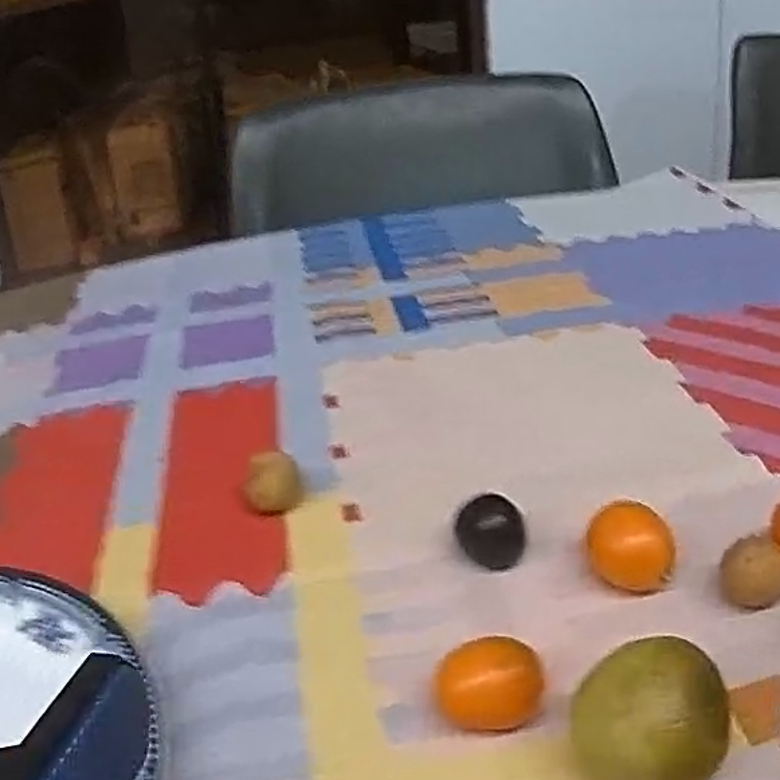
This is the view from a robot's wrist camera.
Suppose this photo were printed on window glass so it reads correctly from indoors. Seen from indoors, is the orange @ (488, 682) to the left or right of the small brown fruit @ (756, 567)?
Left

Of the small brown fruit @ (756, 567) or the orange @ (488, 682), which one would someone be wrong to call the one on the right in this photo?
The orange

